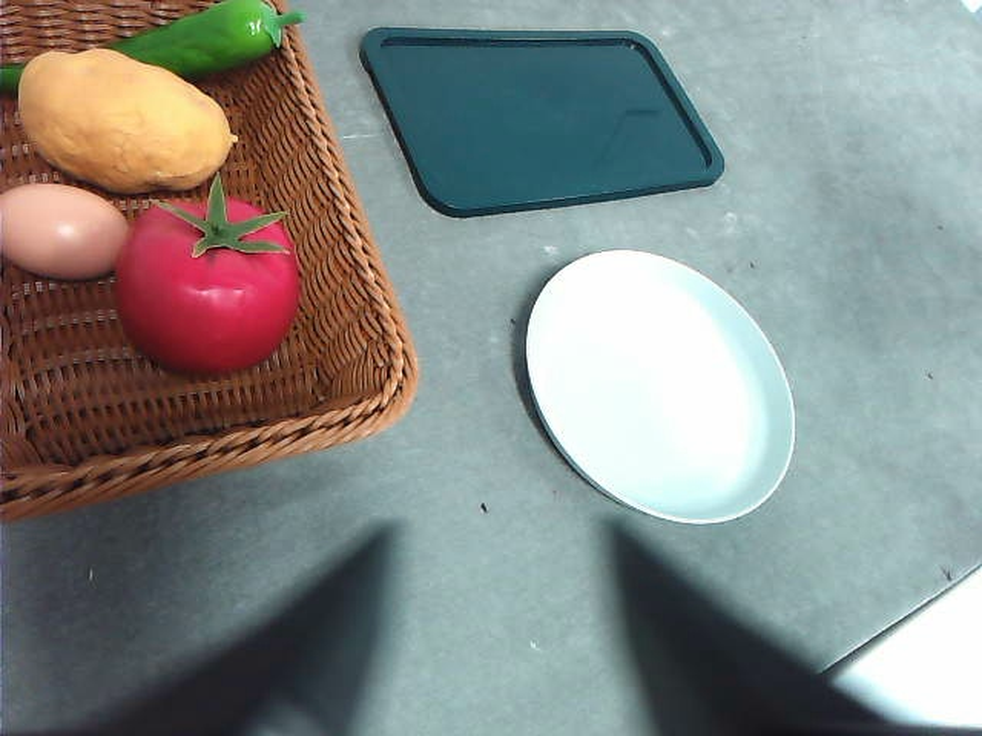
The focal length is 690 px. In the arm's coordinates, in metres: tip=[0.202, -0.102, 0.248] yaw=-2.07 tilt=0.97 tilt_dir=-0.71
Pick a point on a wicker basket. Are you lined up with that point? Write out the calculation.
Wicker basket: at (346, 330)
Where the gripper would land if lowered vertically: (352, 712)
Offset right in the picture ≈ -0.029 m
Offset up in the picture ≈ 0.163 m
Picture right, in the arm's axes = (cos(yaw), sin(yaw)) = (cos(-2.07), sin(-2.07)) = (-0.479, -0.878)
Picture up, in the arm's axes = (-sin(yaw), cos(yaw)) = (0.878, -0.479)
Move = offset right × picture right + offset up × picture up = -0.029 × (-0.479, -0.878) + 0.163 × (0.878, -0.479) = (0.157, -0.053) m
New position = tip + move = (0.202, -0.102) + (0.157, -0.053) = (0.359, -0.155) m
Distance to move = √(0.157² + (-0.053)²) = 0.166 m
Lined up (within 0.02 m)? 0.166 ≥ 0.02, so no
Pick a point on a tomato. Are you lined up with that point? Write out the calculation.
Tomato: at (207, 287)
Where the gripper would land if lowered vertically: (352, 712)
Offset right in the picture ≈ -0.087 m
Offset up in the picture ≈ 0.143 m
Picture right, in the arm's axes = (cos(yaw), sin(yaw)) = (cos(-2.07), sin(-2.07)) = (-0.479, -0.878)
Picture up, in the arm's axes = (-sin(yaw), cos(yaw)) = (0.878, -0.479)
Move = offset right × picture right + offset up × picture up = -0.087 × (-0.479, -0.878) + 0.143 × (0.878, -0.479) = (0.167, 0.008) m
New position = tip + move = (0.202, -0.102) + (0.167, 0.008) = (0.369, -0.094) m
Distance to move = √(0.167² + 0.008²) = 0.167 m
Lined up (within 0.02 m)? 0.167 ≥ 0.02, so no
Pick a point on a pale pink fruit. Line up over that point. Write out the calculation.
Pale pink fruit: at (57, 232)
Where the gripper would land if lowered vertically: (352, 712)
Offset right in the picture ≈ -0.159 m
Offset up in the picture ≈ 0.180 m
Picture right, in the arm's axes = (cos(yaw), sin(yaw)) = (cos(-2.07), sin(-2.07)) = (-0.479, -0.878)
Picture up, in the arm's axes = (-sin(yaw), cos(yaw)) = (0.878, -0.479)
Move = offset right × picture right + offset up × picture up = -0.159 × (-0.479, -0.878) + 0.180 × (0.878, -0.479) = (0.234, 0.053) m
New position = tip + move = (0.202, -0.102) + (0.234, 0.053) = (0.436, -0.049) m
Distance to move = √(0.234² + 0.053²) = 0.240 m
Lined up to begin with (within 0.02 m)? 0.240 ≥ 0.02, so no
